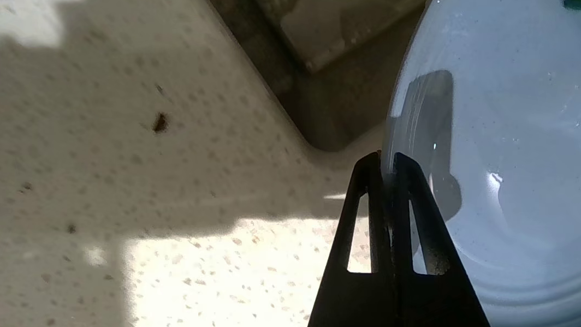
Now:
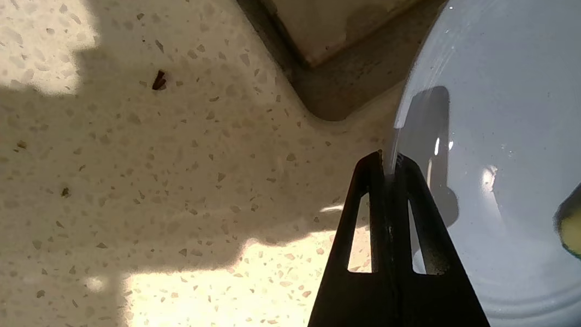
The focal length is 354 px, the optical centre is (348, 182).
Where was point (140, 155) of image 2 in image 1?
[143, 193]
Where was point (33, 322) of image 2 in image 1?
out of view
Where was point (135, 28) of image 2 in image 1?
[135, 72]
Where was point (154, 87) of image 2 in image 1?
[156, 129]
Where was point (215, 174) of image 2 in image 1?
[217, 210]
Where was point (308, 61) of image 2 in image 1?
[308, 67]
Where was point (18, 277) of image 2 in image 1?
[29, 308]
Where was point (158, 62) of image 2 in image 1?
[158, 105]
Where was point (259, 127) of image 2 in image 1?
[259, 164]
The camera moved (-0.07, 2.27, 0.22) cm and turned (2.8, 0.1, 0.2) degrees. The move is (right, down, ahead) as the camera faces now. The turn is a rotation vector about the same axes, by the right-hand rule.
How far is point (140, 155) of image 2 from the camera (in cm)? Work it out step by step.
In image 1: (143, 193)
Lens distortion: small
Corrected for the turn = (143, 193) rotated by (-2.8, -0.1, -0.2) degrees = (142, 211)
Parallax in y = 211 - 155 = 56 px
Pixels from centre = 211 - 182 = 29 px
Depth = (focal length × move down - pixels from centre × move ahead) / parallax = (354 × 2.27 - 29 × 0.22) / 56 = (803.58 - 6.38) / 56 = 797.2 / 56 = 14.2 cm
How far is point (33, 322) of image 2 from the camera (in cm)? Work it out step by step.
In image 1: out of view, so can't triangulate
Depth ≈ 15.3 cm
